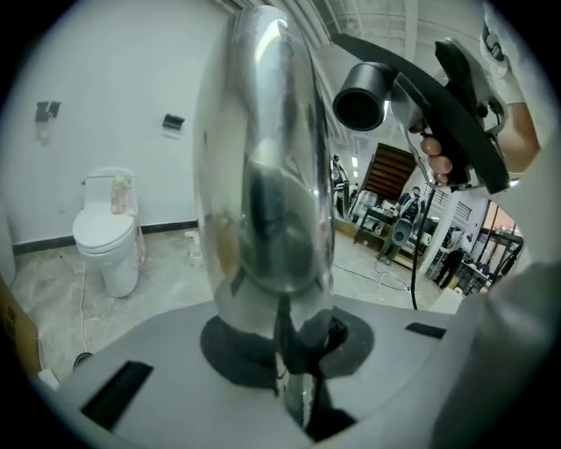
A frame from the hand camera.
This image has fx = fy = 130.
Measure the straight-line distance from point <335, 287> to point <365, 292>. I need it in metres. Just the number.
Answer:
0.39
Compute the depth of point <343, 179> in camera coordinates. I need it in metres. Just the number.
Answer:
1.29
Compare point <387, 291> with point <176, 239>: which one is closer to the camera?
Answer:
point <176, 239>
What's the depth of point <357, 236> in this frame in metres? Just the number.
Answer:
2.90
